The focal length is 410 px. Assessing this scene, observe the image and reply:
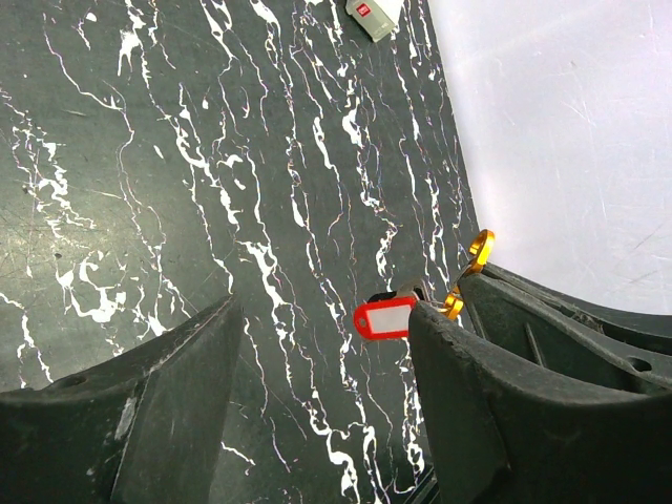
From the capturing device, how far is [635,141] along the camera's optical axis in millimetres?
505

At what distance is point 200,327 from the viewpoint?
110mm

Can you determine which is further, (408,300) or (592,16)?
(592,16)

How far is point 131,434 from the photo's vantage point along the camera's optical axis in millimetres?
68

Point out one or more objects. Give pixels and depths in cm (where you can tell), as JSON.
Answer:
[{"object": "red-headed key", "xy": [384, 317], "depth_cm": 22.8}, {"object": "keyring", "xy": [479, 248]}]

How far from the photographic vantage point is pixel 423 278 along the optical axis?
51.5cm

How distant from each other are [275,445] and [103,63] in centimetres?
31.7

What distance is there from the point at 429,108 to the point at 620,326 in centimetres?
43.7

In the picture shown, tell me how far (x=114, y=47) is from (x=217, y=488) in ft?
1.070

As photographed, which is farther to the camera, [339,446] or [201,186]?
[339,446]

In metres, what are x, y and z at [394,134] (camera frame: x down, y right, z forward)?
(-0.145, 0.080, 0.498)

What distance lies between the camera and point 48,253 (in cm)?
24.5

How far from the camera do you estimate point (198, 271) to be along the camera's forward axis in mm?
310

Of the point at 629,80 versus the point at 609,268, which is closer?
the point at 629,80

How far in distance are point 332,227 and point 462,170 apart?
294mm

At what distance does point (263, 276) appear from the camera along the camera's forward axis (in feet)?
1.149

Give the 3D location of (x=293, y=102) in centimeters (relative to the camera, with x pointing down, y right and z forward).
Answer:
(-14.5, -3.3, 39.1)

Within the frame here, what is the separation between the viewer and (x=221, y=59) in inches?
13.38
